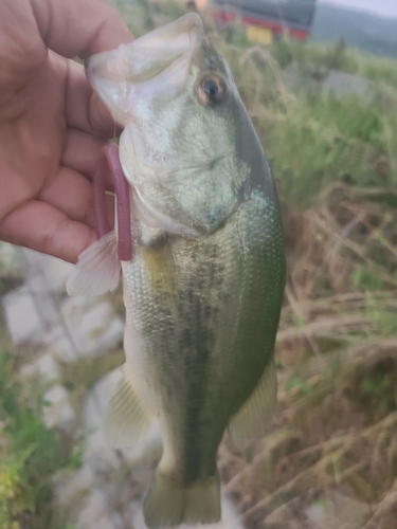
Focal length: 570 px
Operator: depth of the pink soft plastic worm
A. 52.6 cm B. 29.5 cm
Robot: B.
